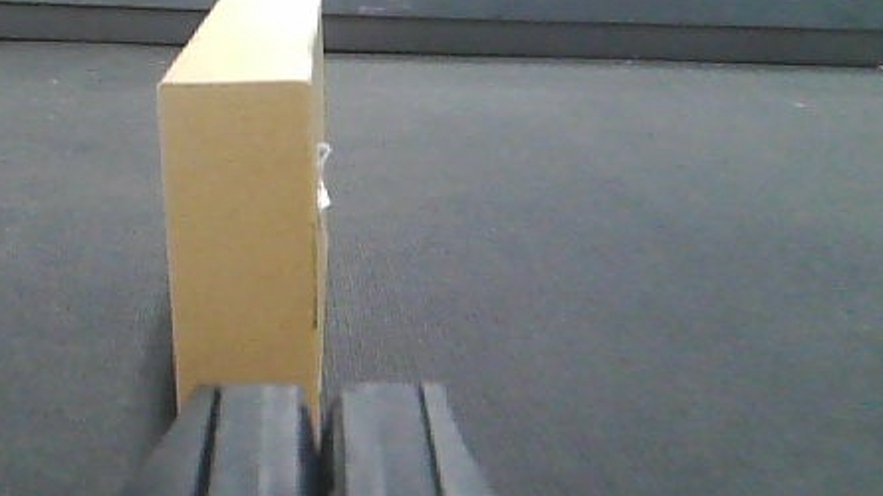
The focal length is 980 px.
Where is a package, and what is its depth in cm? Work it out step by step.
Position in the image: (245, 205)
Edge pixels: (163, 203), (325, 197)
Apparent size = √((325 - 163)² + (203 - 197)²) = 162 px
Real size ≈ 5.5 cm
Distance = focal length × real size / apparent size = 980 × 5.5 / 162 = 33.3 cm
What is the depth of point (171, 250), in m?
0.332
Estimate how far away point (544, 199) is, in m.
0.660
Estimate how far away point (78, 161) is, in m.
0.682
